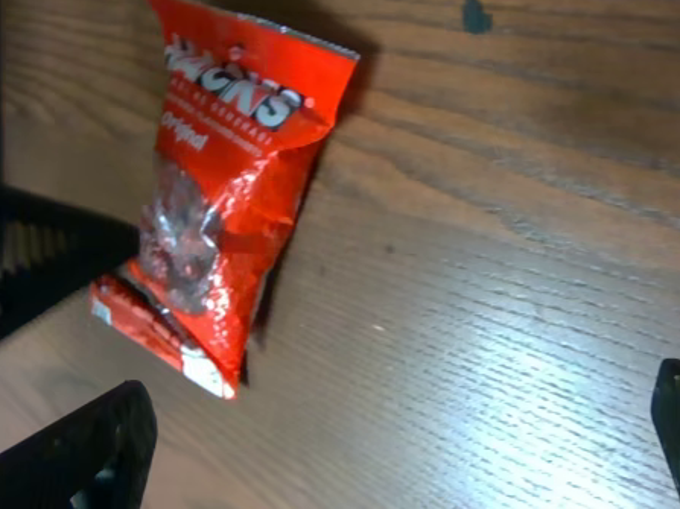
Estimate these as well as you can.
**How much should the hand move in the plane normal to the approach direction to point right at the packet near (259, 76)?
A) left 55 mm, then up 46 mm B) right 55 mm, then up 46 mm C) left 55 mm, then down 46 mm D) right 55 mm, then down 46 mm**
A)

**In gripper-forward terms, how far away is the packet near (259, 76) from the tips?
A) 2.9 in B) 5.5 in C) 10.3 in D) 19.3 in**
B)

